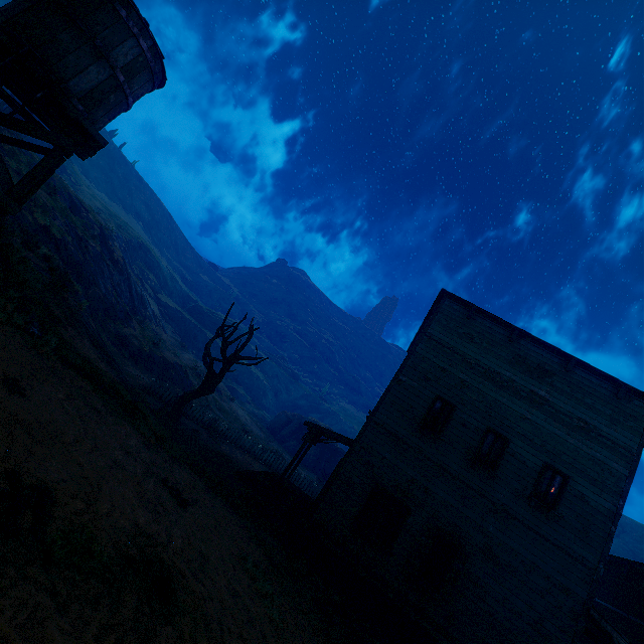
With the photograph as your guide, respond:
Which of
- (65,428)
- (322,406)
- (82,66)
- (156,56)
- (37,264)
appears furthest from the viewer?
(322,406)

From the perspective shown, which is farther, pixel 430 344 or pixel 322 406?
pixel 322 406

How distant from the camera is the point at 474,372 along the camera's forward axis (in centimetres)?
1220

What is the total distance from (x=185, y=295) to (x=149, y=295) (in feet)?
65.9

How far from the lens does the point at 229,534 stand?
693 centimetres

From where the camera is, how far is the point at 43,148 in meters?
8.43

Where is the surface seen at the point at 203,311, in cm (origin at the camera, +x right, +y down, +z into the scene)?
(-2124, -190, 5784)

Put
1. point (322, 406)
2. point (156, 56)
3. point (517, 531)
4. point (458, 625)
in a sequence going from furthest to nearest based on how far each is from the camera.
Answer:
point (322, 406) > point (517, 531) > point (458, 625) > point (156, 56)

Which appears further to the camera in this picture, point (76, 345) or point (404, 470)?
point (404, 470)

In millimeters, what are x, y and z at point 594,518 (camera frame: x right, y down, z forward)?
(8618, 6229, 10195)

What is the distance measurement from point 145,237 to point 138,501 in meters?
76.8

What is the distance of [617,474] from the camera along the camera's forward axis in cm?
1062

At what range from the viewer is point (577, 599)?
947cm

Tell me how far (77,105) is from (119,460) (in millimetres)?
7680

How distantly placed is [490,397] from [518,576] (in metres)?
5.33

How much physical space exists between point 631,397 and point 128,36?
729 inches

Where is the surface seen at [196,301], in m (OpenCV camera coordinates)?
(-26.04, -4.29, 66.94)

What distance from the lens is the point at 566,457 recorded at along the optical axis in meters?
10.9

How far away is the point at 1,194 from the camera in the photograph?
6480 millimetres

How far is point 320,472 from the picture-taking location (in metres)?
36.6

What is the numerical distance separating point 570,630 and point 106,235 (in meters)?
36.1

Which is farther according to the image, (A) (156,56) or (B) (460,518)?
(B) (460,518)

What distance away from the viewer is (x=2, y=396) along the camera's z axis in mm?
4172
